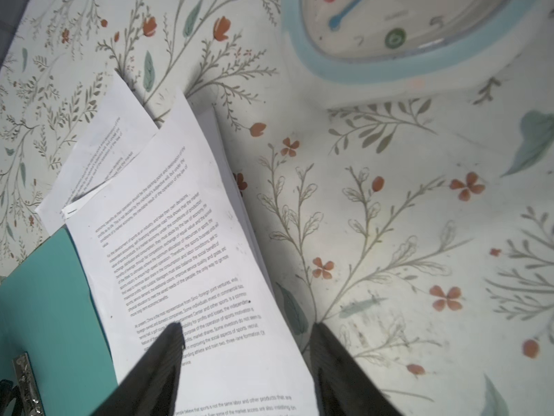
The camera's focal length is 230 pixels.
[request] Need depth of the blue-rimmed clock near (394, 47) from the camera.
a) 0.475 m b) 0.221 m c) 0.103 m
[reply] c) 0.103 m
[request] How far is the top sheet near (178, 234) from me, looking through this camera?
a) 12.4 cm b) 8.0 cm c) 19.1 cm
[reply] c) 19.1 cm
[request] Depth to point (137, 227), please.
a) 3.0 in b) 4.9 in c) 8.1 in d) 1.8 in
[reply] c) 8.1 in
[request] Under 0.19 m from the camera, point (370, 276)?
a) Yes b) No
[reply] a) Yes
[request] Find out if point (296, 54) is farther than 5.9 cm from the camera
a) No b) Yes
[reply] b) Yes
